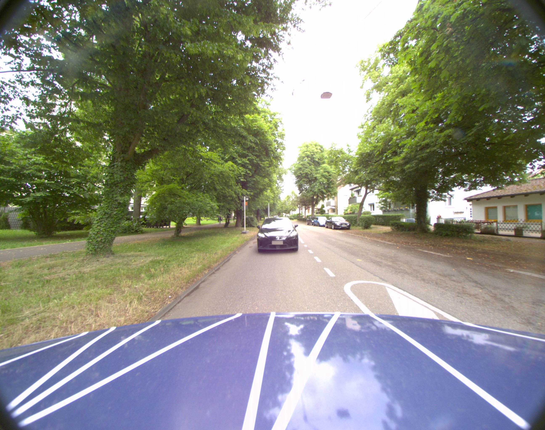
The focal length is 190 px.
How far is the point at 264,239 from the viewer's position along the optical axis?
7867 millimetres

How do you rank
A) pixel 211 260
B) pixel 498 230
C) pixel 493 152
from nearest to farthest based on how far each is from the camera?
pixel 211 260 < pixel 493 152 < pixel 498 230

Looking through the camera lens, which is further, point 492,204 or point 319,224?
point 319,224

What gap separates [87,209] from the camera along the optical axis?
1462 cm

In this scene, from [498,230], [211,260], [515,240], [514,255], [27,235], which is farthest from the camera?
[498,230]

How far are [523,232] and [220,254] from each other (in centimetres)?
1694

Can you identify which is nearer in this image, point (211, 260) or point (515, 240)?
point (211, 260)

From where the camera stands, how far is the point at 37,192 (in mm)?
10443

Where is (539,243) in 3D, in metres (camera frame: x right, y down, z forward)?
(13.34, 1.33, 9.59)

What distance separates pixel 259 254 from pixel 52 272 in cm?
612

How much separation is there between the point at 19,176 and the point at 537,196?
3070 centimetres

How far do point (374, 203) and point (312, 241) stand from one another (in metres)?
24.0

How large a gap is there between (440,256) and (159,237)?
15361mm

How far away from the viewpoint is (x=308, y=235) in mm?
15762

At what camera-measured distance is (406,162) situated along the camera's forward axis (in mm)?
9048

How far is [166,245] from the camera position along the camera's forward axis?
9.41 metres

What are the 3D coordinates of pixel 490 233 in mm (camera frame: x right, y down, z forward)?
(14161, 1065, 12505)

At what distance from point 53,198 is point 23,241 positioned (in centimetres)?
337

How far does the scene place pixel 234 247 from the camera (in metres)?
9.55

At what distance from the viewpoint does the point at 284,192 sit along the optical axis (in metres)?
65.2

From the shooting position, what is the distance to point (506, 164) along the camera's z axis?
9659 millimetres

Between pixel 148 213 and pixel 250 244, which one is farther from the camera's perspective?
pixel 250 244

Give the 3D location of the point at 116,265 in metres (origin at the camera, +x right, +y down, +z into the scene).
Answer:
(-4.47, 1.38, 5.44)
